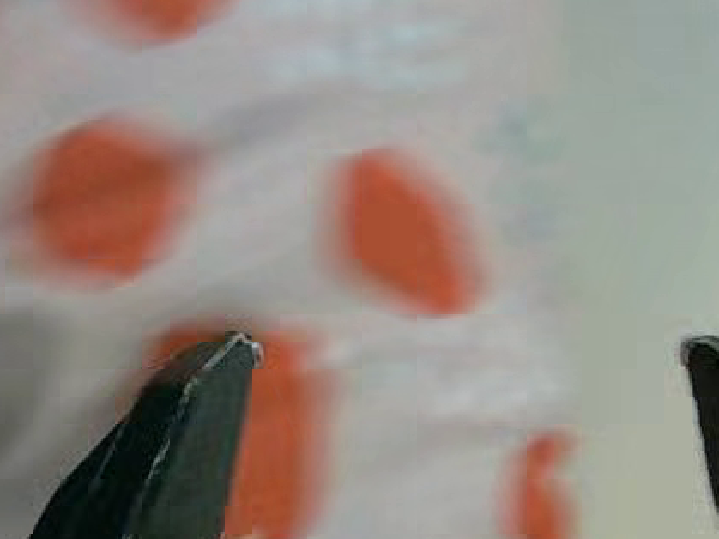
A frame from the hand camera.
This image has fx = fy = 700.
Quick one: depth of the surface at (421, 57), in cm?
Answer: 24 centimetres from the camera.
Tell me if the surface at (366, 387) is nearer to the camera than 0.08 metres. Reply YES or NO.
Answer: NO.
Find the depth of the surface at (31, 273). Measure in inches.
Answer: It's roughly 6 inches from the lens.
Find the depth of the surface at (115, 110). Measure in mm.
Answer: Depth: 180 millimetres.
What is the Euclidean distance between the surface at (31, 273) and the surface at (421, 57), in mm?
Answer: I'd say 143 millimetres.
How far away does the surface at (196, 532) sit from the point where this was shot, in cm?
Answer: I'd estimate 9 centimetres.
